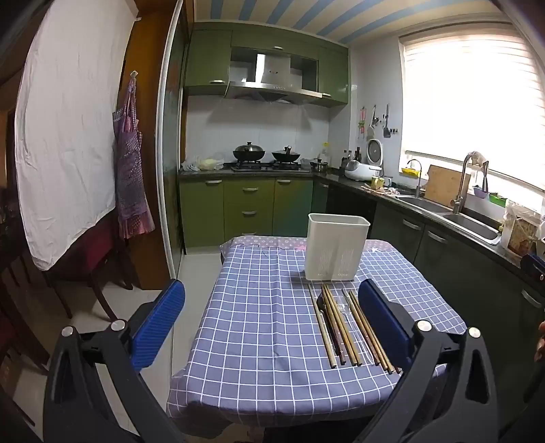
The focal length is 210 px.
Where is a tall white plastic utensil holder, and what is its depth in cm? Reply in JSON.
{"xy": [336, 239], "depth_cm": 46.6}
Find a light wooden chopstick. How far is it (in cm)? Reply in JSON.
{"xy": [316, 311], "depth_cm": 40.3}
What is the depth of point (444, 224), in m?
0.744
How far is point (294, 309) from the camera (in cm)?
41.2
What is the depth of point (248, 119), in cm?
216.1
